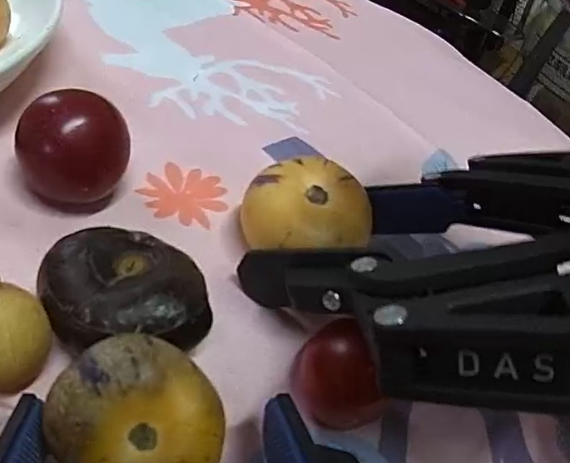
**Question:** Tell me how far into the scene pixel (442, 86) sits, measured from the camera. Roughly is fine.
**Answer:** That's 34 centimetres.

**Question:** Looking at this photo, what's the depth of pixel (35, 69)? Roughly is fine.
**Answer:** Somewhere near 22 centimetres.

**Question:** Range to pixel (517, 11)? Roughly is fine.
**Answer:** Approximately 121 centimetres.

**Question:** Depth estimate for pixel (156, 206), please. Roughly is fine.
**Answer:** Approximately 18 centimetres.

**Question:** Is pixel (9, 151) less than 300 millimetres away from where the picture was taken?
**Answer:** Yes.

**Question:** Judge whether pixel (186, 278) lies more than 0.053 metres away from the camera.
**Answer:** Yes.

